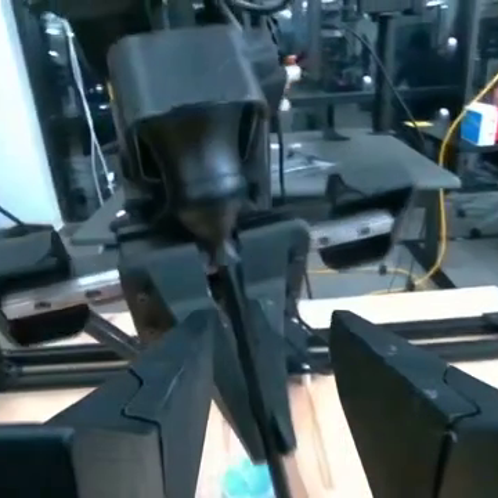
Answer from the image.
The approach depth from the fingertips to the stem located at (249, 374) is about 0.032 m.
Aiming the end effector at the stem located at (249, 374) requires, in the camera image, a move down.
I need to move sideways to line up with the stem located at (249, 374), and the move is 0.006 m to the left.
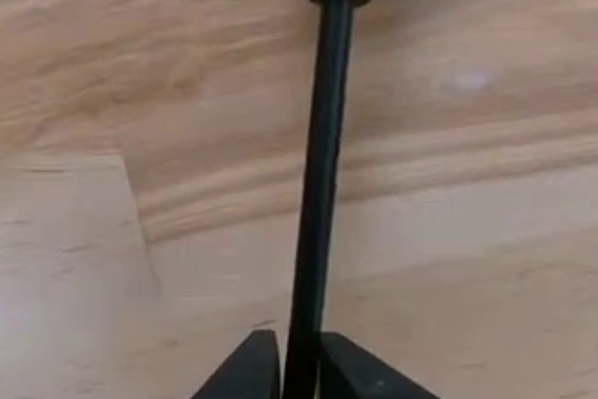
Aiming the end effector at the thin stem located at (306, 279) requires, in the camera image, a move up.
